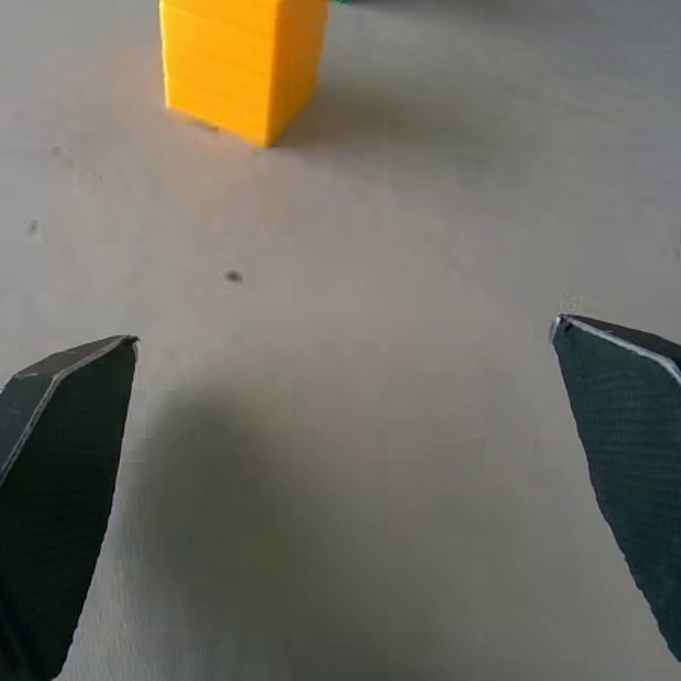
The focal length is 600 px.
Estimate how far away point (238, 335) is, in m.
0.121
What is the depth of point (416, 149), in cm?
16.4
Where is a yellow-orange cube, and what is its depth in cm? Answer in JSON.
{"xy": [244, 43], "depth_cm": 14.0}
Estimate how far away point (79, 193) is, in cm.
14.2
